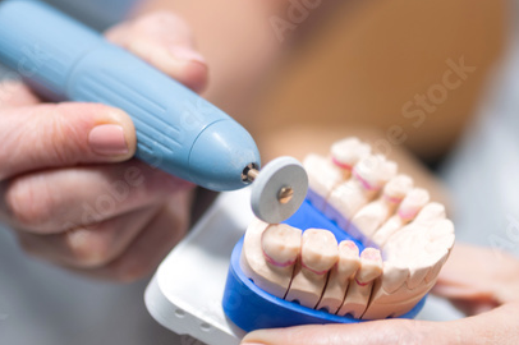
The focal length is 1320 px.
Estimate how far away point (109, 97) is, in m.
0.421
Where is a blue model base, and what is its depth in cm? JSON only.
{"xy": [276, 308], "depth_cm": 37.9}
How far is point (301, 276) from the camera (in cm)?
37.4
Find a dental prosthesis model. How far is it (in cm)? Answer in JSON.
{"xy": [341, 247], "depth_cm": 36.9}
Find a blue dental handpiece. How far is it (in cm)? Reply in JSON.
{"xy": [106, 83], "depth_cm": 42.1}
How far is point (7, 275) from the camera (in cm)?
53.8
